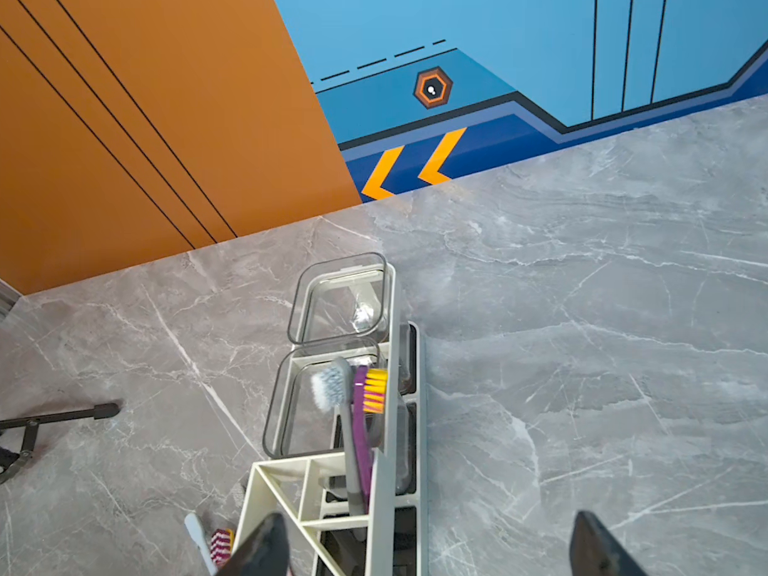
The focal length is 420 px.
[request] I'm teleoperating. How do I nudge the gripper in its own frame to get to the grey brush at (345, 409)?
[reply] left by 4.0 cm, down by 4.4 cm, forward by 9.0 cm
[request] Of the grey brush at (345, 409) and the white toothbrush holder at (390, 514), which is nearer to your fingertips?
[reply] the grey brush
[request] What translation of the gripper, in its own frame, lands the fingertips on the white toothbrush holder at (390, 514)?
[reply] left by 2.3 cm, down by 11.9 cm, forward by 9.7 cm
